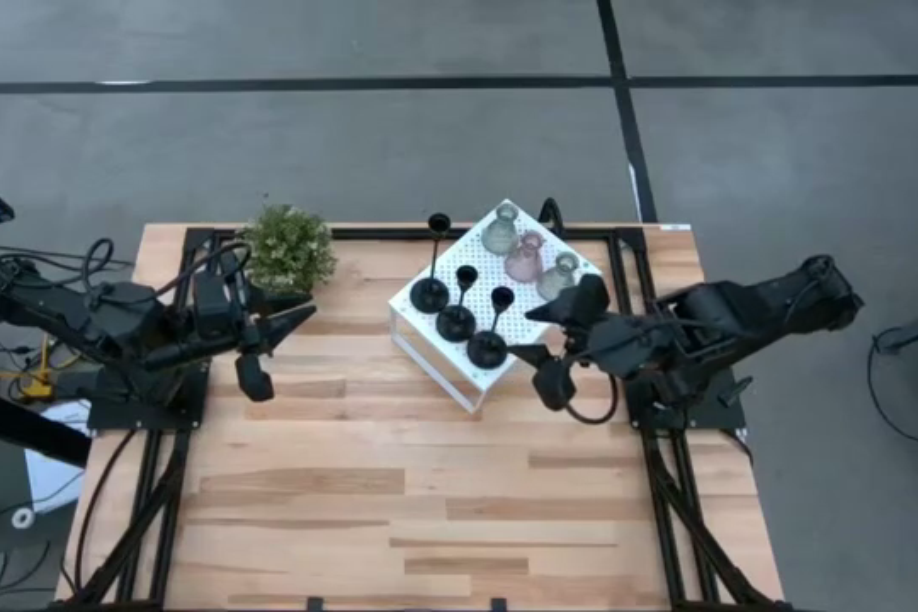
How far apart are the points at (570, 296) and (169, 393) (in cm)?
67.6
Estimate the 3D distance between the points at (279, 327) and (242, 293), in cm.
6.3
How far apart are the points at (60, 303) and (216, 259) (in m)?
0.200
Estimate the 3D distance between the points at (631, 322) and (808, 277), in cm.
25.3
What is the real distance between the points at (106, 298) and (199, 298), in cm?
9.1
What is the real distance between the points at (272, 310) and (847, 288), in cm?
67.9
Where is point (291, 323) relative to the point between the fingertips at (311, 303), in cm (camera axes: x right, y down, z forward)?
-2.2, 2.4, -1.0
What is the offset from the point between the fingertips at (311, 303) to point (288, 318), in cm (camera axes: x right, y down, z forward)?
-2.4, 1.8, -1.8
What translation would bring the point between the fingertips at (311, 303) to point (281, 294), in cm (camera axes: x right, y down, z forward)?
-3.5, -1.0, -0.5
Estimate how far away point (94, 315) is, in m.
0.537
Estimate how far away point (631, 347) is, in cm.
55.5
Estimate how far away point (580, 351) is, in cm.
67.0
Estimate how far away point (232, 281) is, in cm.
65.3
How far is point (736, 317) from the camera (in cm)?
57.3
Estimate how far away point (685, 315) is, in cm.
59.6
